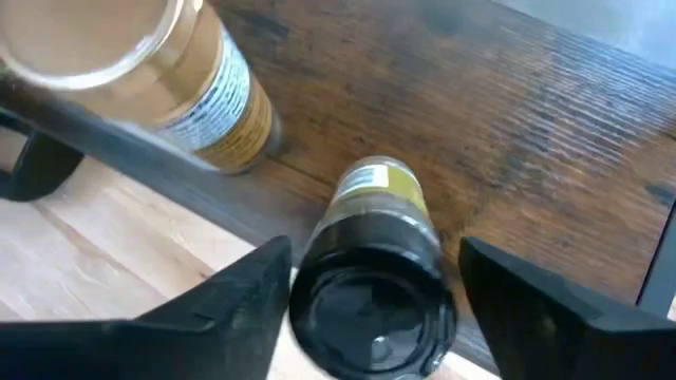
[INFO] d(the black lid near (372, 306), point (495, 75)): 174 mm.
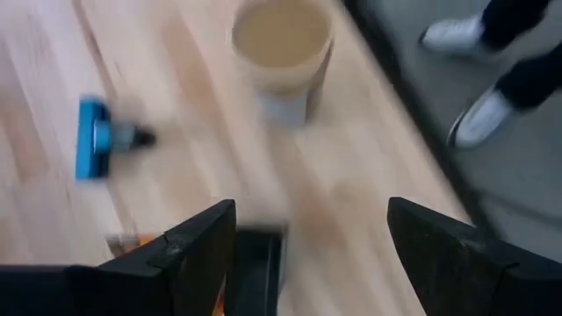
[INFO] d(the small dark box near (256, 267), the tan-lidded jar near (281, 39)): 128 mm.
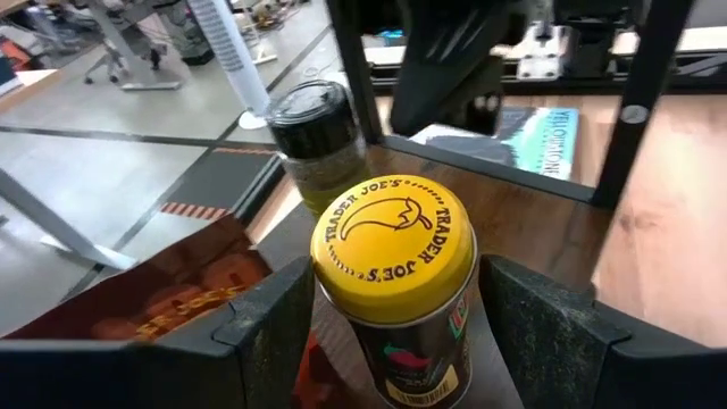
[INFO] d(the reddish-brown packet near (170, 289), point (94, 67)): 4706 mm.
